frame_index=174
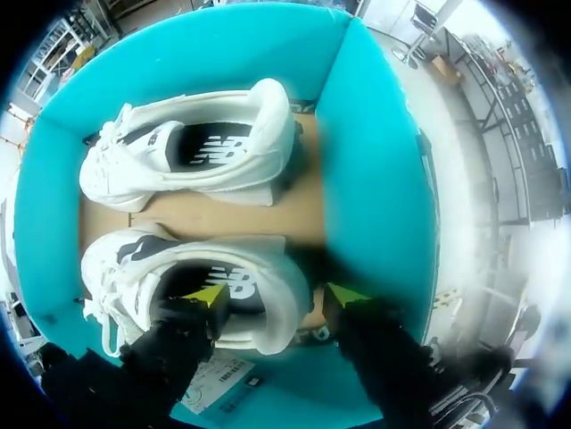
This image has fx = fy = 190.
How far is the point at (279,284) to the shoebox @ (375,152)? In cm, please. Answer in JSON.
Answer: {"answer_cm": 9.3}
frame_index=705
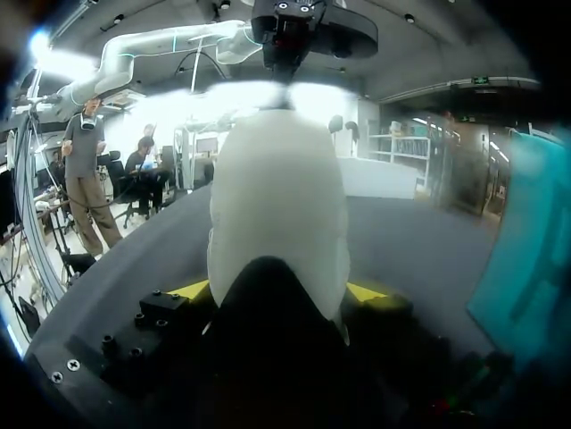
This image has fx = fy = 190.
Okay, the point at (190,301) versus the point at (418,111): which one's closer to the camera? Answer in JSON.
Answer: {"answer": "point at (190,301)"}
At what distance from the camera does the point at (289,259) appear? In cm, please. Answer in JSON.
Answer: {"answer_cm": 7.6}
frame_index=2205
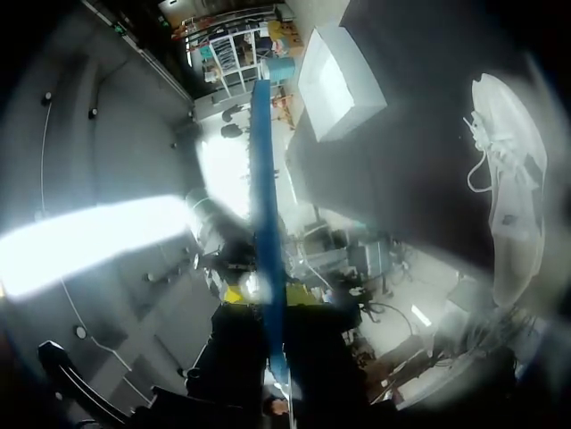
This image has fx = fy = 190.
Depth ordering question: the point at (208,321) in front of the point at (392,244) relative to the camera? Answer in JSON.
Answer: {"answer": false}
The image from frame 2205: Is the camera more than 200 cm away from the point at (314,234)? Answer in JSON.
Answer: {"answer": true}
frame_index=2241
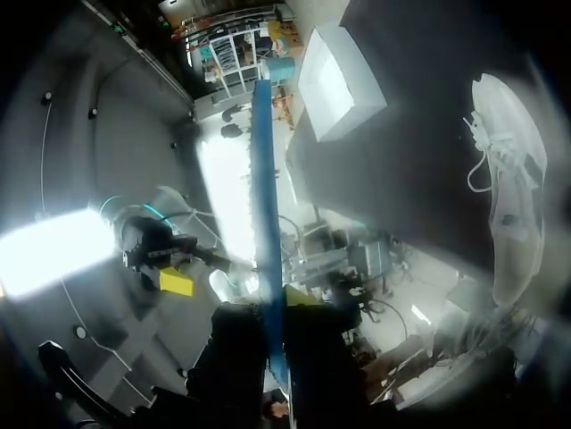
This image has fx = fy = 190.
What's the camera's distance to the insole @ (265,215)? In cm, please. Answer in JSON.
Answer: {"answer_cm": 7.2}
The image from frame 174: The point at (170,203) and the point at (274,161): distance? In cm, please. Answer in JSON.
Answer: {"answer_cm": 14.7}
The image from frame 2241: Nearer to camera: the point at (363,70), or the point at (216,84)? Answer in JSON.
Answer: {"answer": "point at (363,70)"}
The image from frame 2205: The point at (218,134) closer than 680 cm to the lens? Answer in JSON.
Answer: {"answer": true}
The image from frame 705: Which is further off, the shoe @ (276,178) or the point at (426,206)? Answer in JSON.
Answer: {"answer": "point at (426,206)"}
